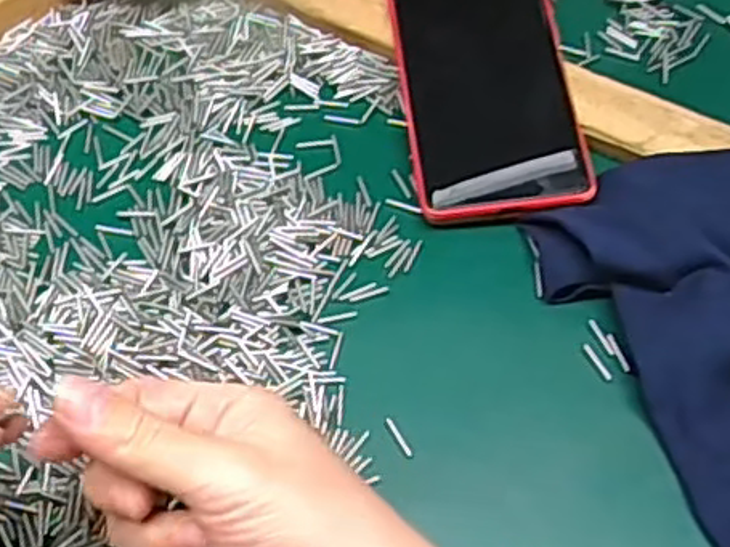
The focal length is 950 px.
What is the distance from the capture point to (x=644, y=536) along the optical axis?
0.35 m

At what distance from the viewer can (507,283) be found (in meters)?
0.41

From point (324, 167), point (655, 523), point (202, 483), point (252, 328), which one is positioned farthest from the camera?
point (324, 167)

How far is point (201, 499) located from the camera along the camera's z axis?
263mm

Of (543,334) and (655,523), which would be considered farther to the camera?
(543,334)

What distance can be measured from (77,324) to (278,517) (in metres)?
0.16

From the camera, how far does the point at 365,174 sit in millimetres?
442

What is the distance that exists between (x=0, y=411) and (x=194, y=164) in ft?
0.63

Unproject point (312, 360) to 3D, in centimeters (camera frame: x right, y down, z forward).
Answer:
(-2.2, 3.5, 38.8)

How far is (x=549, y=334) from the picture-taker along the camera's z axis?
40.2 centimetres

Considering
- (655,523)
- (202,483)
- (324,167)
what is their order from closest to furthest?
(202,483)
(655,523)
(324,167)

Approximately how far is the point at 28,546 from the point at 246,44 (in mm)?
263

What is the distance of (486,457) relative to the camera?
37.3 centimetres

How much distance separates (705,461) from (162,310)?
0.715 ft

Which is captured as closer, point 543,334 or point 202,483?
point 202,483

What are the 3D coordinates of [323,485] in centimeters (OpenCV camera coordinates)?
(-1.2, 6.2, 27.9)

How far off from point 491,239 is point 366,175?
2.58 inches

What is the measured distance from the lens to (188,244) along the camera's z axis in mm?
413

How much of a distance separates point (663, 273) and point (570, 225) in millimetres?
41

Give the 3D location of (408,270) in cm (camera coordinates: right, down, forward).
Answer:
(1.9, -0.1, 41.5)

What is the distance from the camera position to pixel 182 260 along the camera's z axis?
1.340ft

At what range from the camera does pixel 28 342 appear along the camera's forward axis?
382 millimetres

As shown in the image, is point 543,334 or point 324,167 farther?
point 324,167
